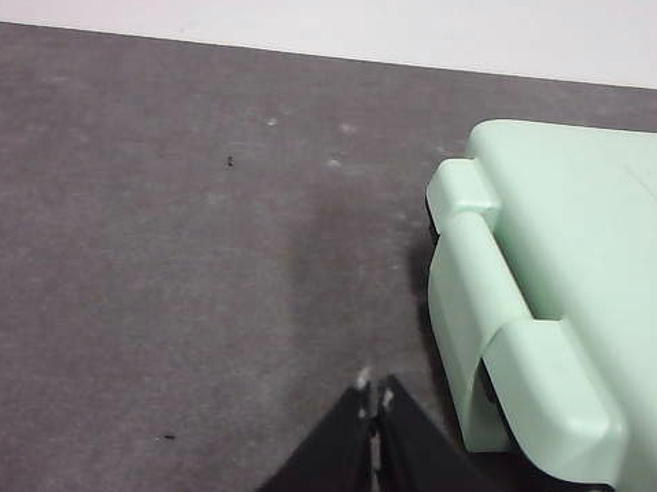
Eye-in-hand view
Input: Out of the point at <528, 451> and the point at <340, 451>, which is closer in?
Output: point at <340, 451>
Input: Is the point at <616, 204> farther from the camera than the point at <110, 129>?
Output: No.
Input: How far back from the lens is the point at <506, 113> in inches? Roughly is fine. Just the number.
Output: 24
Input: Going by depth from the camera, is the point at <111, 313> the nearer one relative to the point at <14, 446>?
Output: No.
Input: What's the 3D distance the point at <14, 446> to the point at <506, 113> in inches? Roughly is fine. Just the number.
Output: 20
